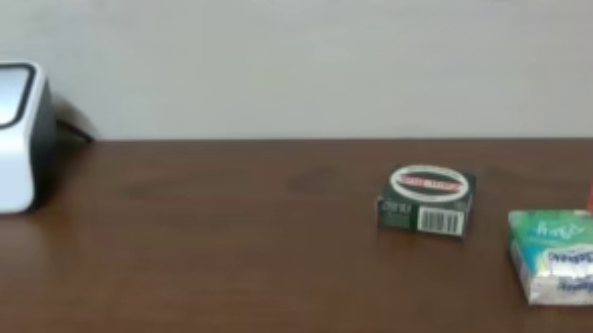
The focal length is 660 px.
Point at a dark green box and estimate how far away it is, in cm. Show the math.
Location: (426, 198)
Endpoints: (383, 192), (471, 205)
Size in pixels = sqrt((471 - 383)**2 + (205 - 192)**2) = 89 px
Actual size ~ 6.0 cm
Distance from the camera = focal length * actual size / size in pixels = 660 * 6.0 / 89 = 44.5 cm
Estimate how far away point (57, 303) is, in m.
0.407
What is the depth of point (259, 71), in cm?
58.0
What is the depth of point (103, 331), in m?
0.383
